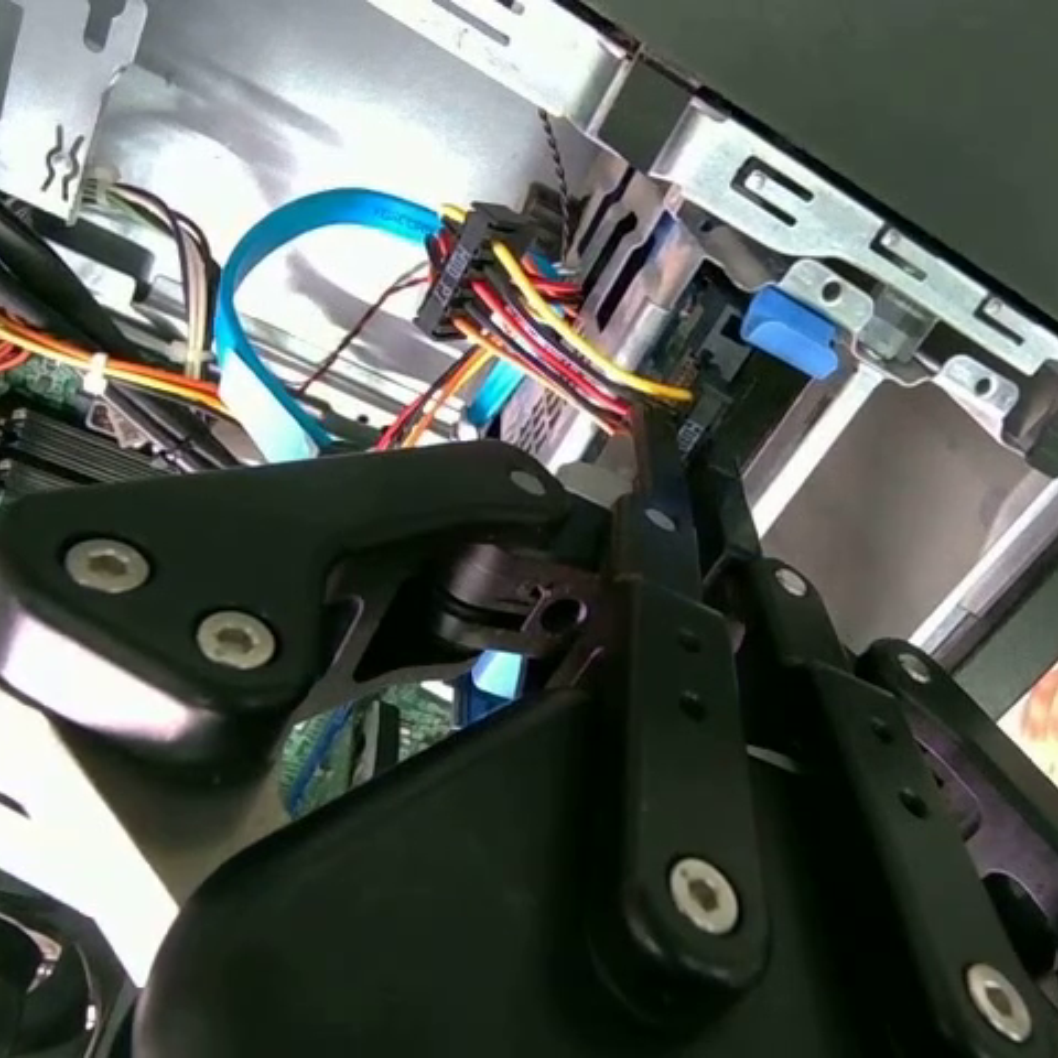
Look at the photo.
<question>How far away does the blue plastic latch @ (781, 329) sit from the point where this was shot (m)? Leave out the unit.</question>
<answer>0.147</answer>
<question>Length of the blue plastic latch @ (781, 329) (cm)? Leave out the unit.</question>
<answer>1.7</answer>
